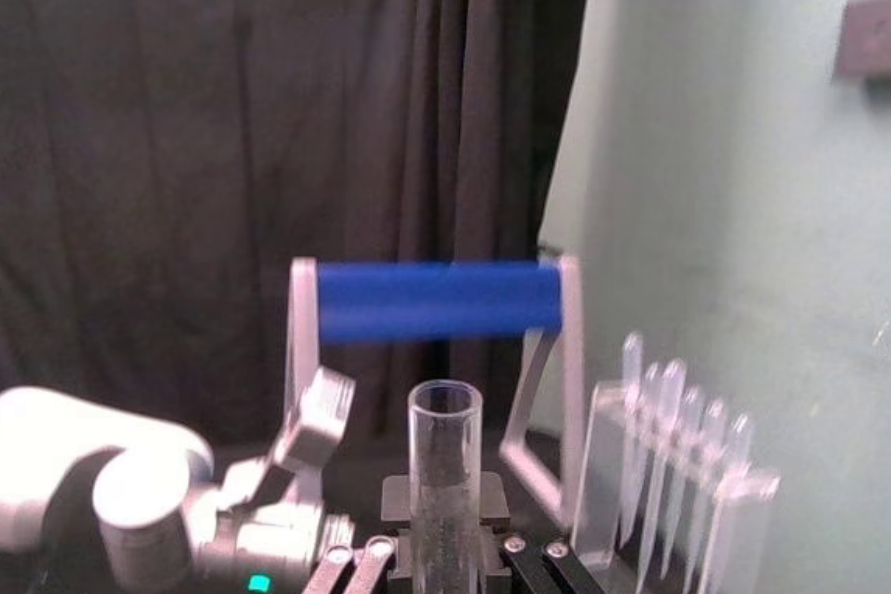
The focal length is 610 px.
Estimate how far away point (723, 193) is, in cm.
94.7
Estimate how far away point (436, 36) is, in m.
1.034
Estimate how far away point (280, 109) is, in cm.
117.5
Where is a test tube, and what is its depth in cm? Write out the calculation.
Location: (439, 588)
Endpoints: (411, 499), (478, 499)
Apparent span = 478 − 411 = 67 px
Actual span ≈ 1.6 cm
Distance = focal length × actual span ÷ apparent span = 610 × 1.6 ÷ 67 = 14.6 cm
